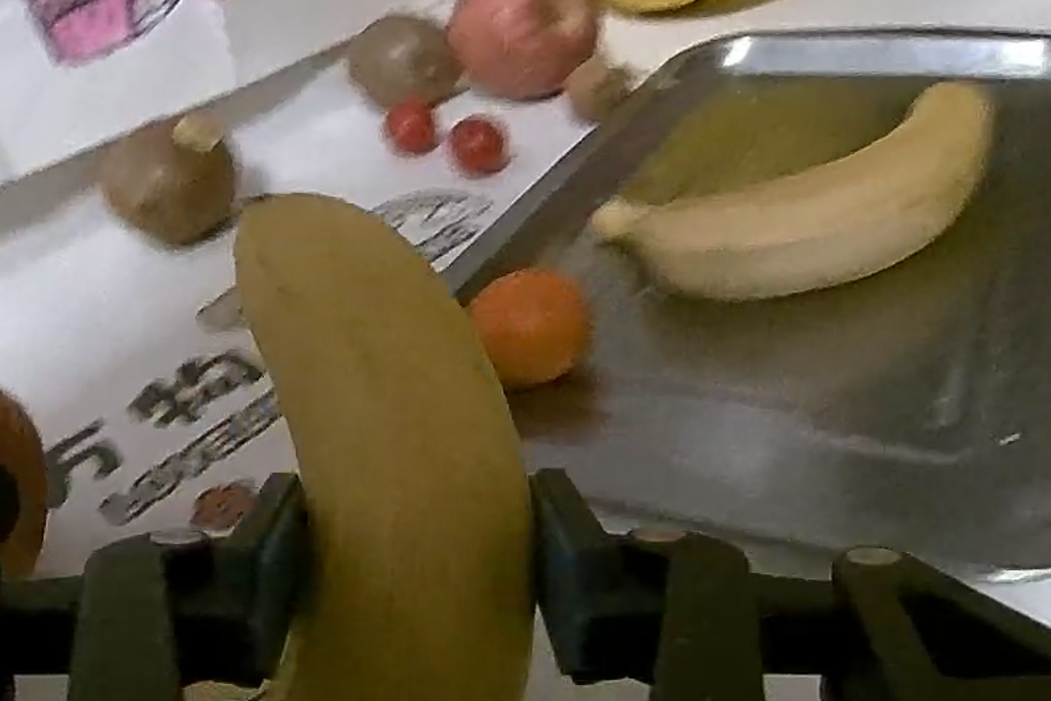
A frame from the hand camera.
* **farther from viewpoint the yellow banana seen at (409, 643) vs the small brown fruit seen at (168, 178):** the small brown fruit
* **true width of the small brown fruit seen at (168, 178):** 5.5 cm
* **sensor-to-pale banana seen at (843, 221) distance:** 25.9 cm
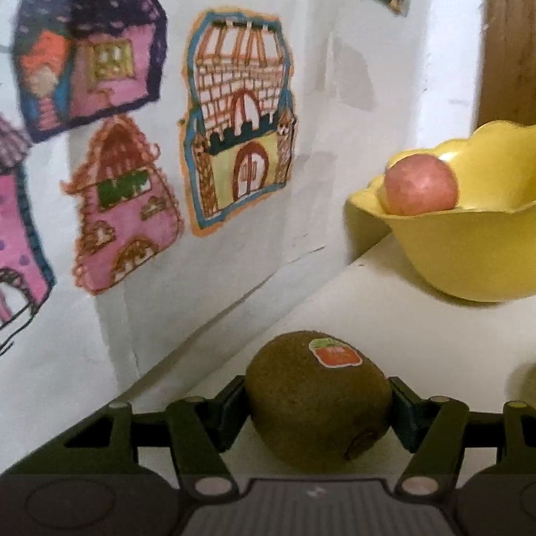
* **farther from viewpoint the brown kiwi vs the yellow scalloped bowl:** the yellow scalloped bowl
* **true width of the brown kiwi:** 5.1 cm
